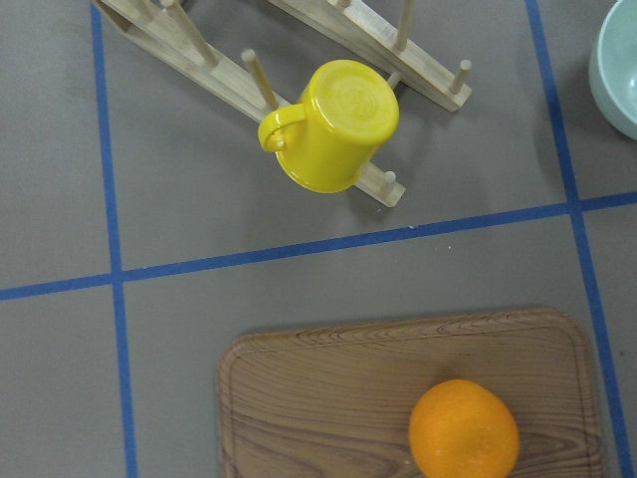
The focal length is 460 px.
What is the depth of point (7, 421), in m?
0.410
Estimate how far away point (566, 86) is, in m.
0.399
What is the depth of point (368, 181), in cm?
38.1
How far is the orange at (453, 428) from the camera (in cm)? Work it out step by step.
True size ≈ 7.3 cm
Opposite edges: (409, 428), (517, 428)
Size in pixels = 517 − 409 = 108 px
Depth = focal length × true size ÷ size in pixels = 460 × 7.3 ÷ 108 = 31.1 cm
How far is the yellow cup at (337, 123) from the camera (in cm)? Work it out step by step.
True size ≈ 9.5 cm
Opposite edges: (286, 171), (384, 81)
Size in pixels = √((384 − 286)² + (171 − 81)²) = 133 px
Depth = focal length × true size ÷ size in pixels = 460 × 9.5 ÷ 133 = 32.9 cm
